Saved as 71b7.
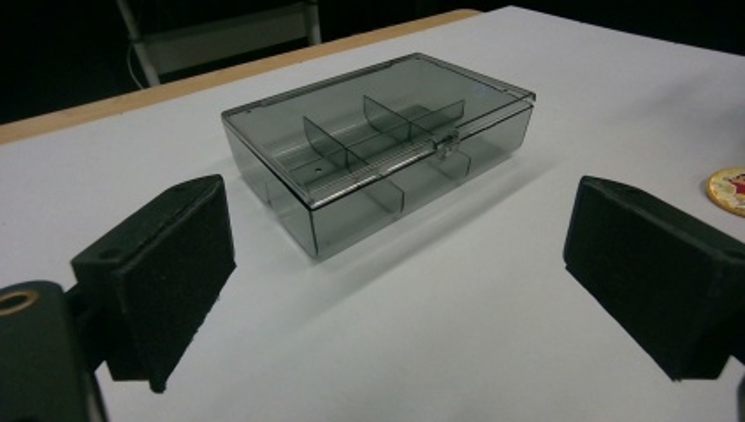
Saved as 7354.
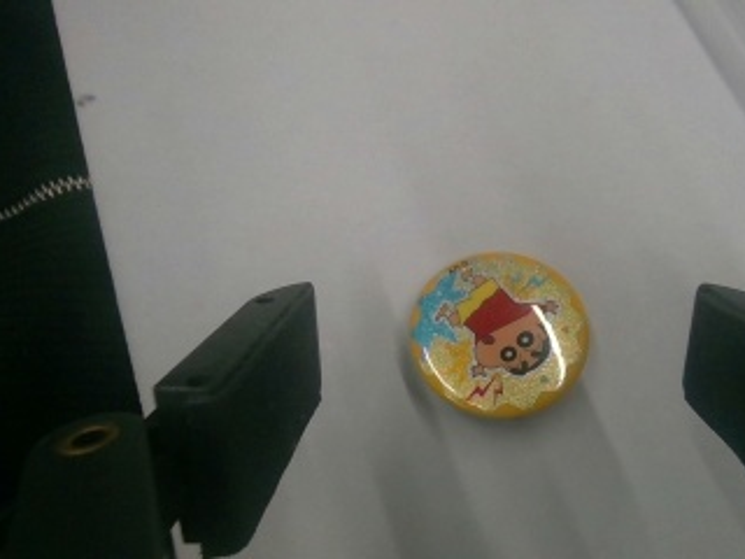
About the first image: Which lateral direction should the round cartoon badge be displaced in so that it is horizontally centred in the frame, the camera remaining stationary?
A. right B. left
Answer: B
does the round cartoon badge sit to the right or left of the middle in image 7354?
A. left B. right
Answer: B
